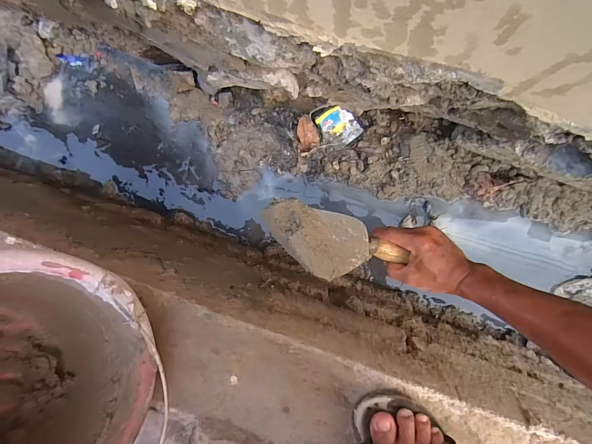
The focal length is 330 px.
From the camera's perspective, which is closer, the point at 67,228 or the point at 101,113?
the point at 67,228

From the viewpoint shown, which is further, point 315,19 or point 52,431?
point 52,431

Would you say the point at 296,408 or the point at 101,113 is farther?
the point at 101,113

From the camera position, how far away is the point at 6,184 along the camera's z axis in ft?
1.919

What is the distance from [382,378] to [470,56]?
1.163 ft

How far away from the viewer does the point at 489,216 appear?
28.10 inches

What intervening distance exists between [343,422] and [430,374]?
129 mm

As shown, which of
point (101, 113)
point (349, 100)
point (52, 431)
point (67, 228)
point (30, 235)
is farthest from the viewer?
point (101, 113)

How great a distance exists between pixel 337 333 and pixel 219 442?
205 millimetres

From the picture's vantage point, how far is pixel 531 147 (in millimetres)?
470

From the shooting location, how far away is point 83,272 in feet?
1.104

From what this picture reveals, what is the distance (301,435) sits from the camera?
417mm

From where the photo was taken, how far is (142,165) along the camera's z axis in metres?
0.775

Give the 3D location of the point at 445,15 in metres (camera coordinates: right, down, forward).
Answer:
(0.108, -0.150, 0.242)

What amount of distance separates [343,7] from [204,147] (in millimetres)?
544

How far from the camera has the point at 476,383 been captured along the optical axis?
1.465ft

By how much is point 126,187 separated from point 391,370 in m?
0.686

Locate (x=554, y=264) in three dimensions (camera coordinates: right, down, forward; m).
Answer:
(0.543, 0.088, 0.701)

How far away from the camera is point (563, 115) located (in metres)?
0.325

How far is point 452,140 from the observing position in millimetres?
672

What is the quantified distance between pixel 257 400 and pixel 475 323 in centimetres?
52.7

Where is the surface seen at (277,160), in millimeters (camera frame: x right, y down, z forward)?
(-42, -138, 745)

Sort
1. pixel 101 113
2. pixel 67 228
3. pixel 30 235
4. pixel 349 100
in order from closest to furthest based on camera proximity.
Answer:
1. pixel 30 235
2. pixel 67 228
3. pixel 349 100
4. pixel 101 113
